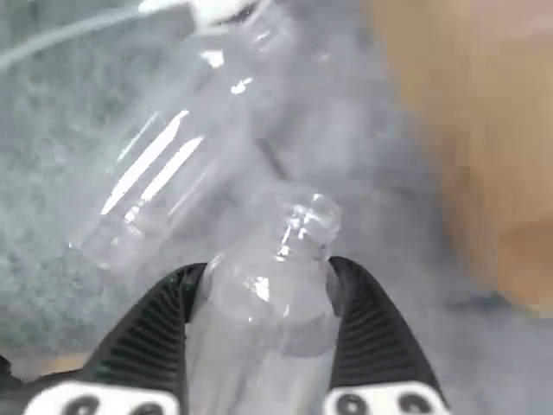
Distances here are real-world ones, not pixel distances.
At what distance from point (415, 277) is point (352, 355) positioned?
5.39 inches

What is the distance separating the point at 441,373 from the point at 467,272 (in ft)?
0.198

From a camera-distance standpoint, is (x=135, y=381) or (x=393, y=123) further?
(x=393, y=123)

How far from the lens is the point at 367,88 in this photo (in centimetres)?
19.6

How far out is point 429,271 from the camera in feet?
0.708

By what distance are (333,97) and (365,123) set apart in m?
0.021

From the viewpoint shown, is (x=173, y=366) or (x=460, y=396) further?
(x=460, y=396)

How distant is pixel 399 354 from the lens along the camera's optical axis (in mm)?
90

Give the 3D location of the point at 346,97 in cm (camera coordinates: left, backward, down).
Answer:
(-3.1, -19.6, -5.6)

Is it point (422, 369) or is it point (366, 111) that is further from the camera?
point (366, 111)

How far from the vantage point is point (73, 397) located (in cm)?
7.2

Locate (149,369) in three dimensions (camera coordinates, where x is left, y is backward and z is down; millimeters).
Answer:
(29, -85, 35)

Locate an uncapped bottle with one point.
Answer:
[305,222]

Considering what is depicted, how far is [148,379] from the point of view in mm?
83

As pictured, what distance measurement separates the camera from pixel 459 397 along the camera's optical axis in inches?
8.88

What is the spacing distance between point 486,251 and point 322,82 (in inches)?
4.71

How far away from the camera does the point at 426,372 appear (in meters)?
0.084

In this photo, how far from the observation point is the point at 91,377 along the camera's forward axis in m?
0.079
